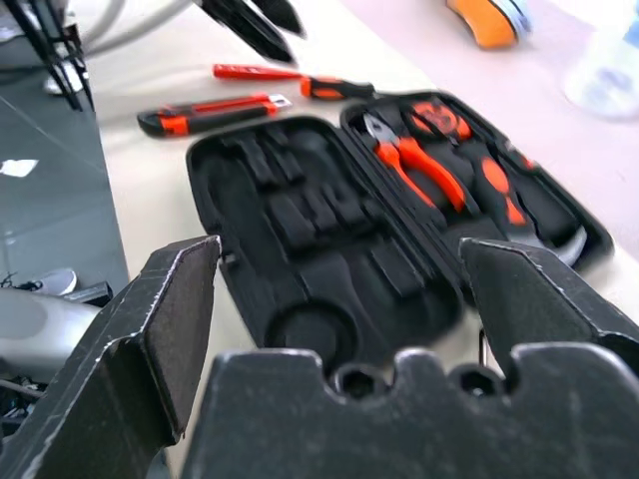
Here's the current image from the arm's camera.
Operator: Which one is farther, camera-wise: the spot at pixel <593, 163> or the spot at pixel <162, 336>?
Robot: spot at pixel <593, 163>
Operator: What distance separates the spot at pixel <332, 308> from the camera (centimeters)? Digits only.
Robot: 25.8
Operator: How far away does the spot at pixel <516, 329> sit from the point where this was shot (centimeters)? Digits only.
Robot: 7.8
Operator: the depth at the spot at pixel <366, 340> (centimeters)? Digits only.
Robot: 24.1
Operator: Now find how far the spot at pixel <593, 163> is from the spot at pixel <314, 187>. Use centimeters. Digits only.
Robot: 27.4
